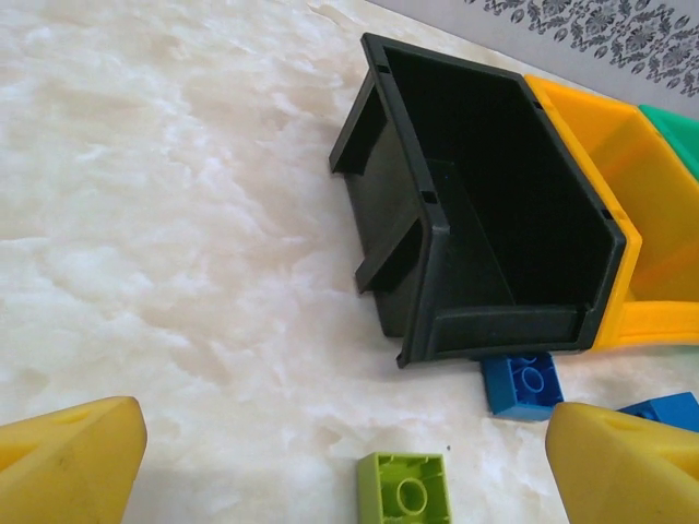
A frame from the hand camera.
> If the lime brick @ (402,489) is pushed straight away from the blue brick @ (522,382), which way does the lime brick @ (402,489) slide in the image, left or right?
Left
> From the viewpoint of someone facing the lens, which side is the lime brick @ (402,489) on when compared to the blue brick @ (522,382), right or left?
Right
